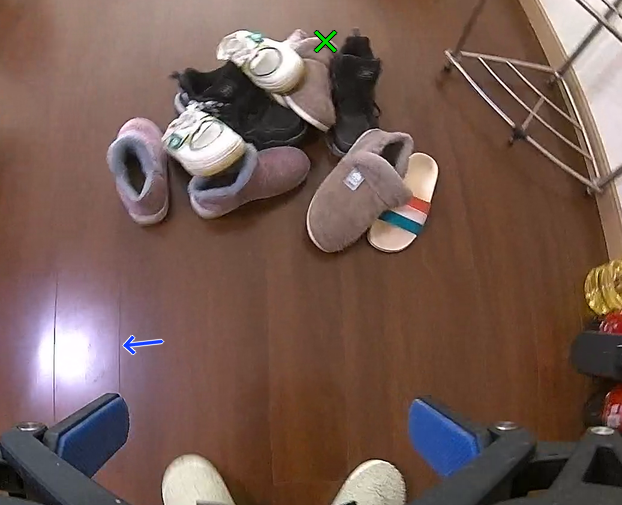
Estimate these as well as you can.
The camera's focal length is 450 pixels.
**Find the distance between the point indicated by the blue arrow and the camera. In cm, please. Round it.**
77 cm

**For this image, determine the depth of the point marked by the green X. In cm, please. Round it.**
85 cm

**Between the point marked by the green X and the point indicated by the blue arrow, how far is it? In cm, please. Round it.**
71 cm

